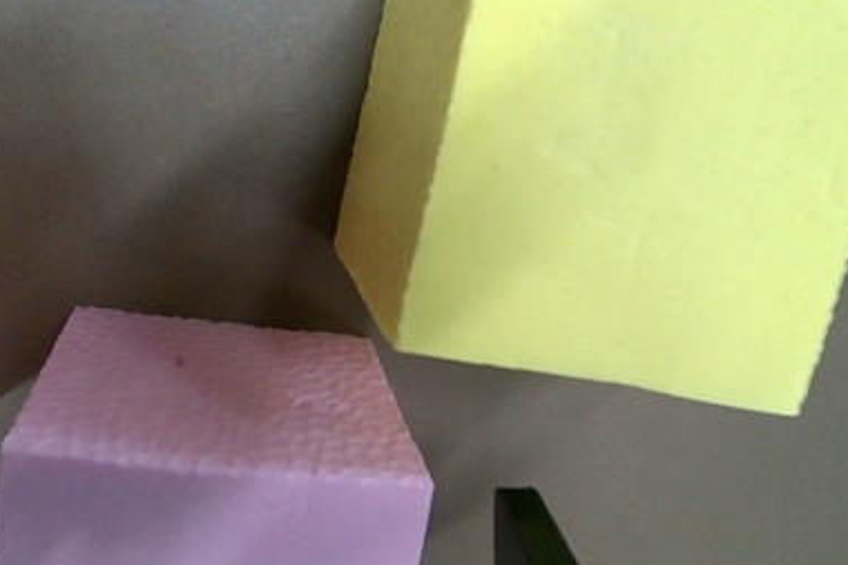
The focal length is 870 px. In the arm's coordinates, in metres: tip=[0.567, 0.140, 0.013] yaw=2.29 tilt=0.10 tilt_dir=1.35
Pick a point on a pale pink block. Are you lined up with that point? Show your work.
Pale pink block: at (215, 487)
Where the gripper would land: (256, 510)
Offset right in the image ≈ -0.005 m
Offset up in the image ≈ 0.028 m
Image right, in the arm's axes = (cos(yaw), sin(yaw)) = (cos(2.29), sin(2.29)) = (-0.659, 0.752)
Image up, in the arm's axes = (-sin(yaw), cos(yaw)) = (-0.752, -0.659)
Move = offset right · image right + offset up · image up = -0.005 · (-0.659, 0.752) + 0.028 · (-0.752, -0.659) = (-0.018, -0.022) m
New position = tip + move = (0.567, 0.140) + (-0.018, -0.022) = (0.549, 0.118) m
Distance to move = √((-0.018)² + (-0.022)²) = 0.028 m
Lined up (within 0.02 m)? 0.028 ≥ 0.02, so no
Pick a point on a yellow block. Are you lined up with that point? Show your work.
Yellow block: at (623, 135)
Where the gripper would land: (256, 510)
Offset right in the image ≈ 0.050 m
Offset up in the image ≈ 0.076 m
Image right, in the arm's axes = (cos(yaw), sin(yaw)) = (cos(2.29), sin(2.29)) = (-0.659, 0.752)
Image up, in the arm's axes = (-sin(yaw), cos(yaw)) = (-0.752, -0.659)
Move = offset right · image right + offset up · image up = 0.050 · (-0.659, 0.752) + 0.076 · (-0.752, -0.659) = (-0.090, -0.012) m
New position = tip + move = (0.567, 0.140) + (-0.090, -0.012) = (0.477, 0.128) m
Distance to move = √((-0.090)² + (-0.012)²) = 0.091 m
Lined up (within 0.02 m)? 0.091 ≥ 0.02, so no
